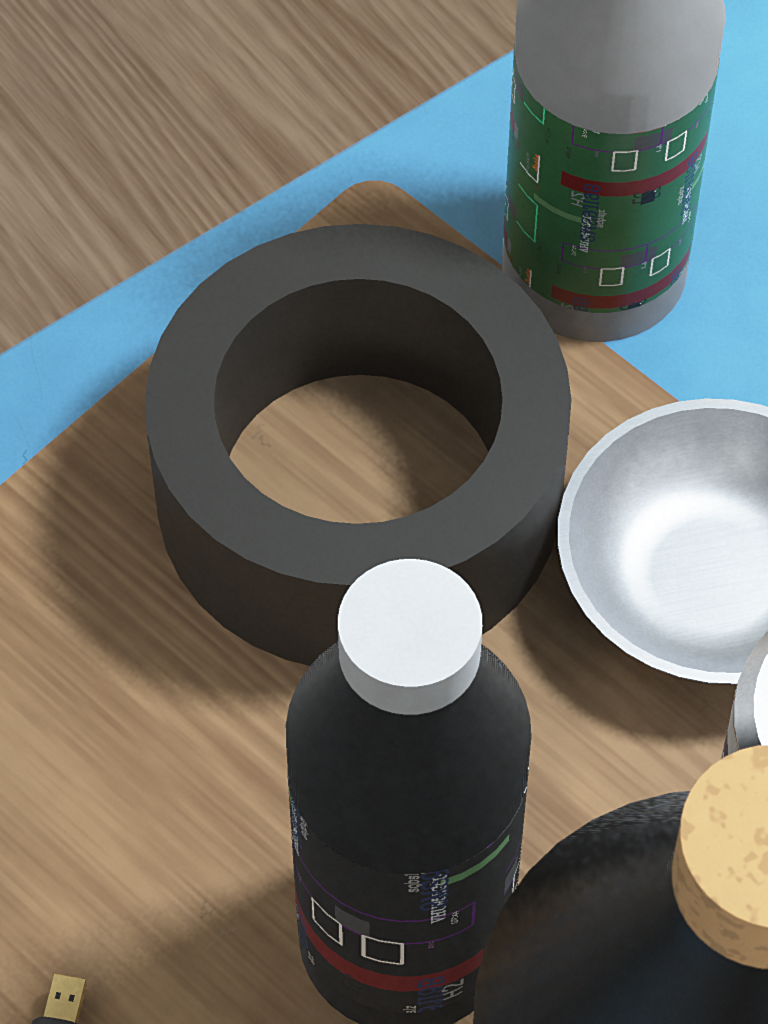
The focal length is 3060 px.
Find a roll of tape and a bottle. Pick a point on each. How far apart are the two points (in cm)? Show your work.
Roll of tape: pixel (351, 329), depth ≈ 84.5 cm
Bottle: pixel (405, 798), depth ≈ 65.8 cm
Gap in the image plane ≈ 11.3 cm
Depth gap = 84.5 − 65.8 = 18.7 cm
Straight-line distance = √(gap in the image plane² + depth gap²) = √(11.3² + 18.7²) = 21.8 cm
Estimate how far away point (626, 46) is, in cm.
76.5
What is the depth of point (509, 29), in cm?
211.7
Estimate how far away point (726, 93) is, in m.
0.916
